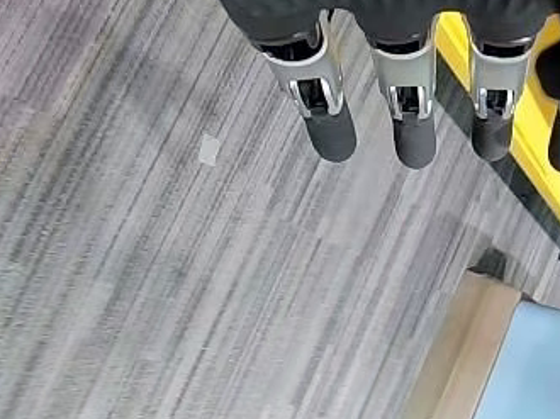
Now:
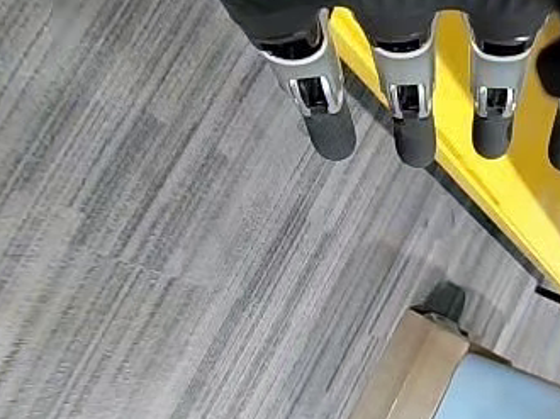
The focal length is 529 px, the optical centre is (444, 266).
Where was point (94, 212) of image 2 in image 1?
[279, 187]
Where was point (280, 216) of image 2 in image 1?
[385, 190]
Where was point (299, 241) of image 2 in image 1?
[395, 211]
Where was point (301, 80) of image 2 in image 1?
on the gripper
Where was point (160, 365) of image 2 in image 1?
[311, 306]
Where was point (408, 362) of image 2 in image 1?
[470, 312]
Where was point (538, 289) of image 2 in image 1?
out of view
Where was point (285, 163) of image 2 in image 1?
[389, 149]
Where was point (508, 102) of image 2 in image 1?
on the gripper
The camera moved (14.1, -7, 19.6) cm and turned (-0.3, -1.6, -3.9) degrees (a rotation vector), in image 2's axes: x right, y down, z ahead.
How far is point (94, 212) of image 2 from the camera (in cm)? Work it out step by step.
Match in image 1: (279, 187)
Lens distortion: small
With the camera's turn undone = (279, 187) rotated by (0.3, 1.6, 3.9) degrees = (301, 174)
Shift in x = 301 - 94 = 207 px
Pixels from centre = 301 - 444 = -143 px
Depth = (focal length * move right - pixels from centre * move ahead) / shift = (529 * 14.1 - (-143) * 19.6) / 207 = (7458.9 - (-2802.8)) / 207 = 10261.7 / 207 = 49.6 cm
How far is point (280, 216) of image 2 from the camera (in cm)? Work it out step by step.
Match in image 1: (385, 190)
Lens distortion: small
With the camera's turn undone = (385, 190) rotated by (0.3, 1.6, 3.9) degrees = (405, 184)
Shift in x = 405 - 280 = 125 px
Pixels from centre = 405 - 444 = -39 px
Depth = (focal length * move right - pixels from centre * move ahead) / shift = (529 * 14.1 - (-39) * 19.6) / 125 = (7458.9 - (-764.4)) / 125 = 8223.3 / 125 = 65.8 cm
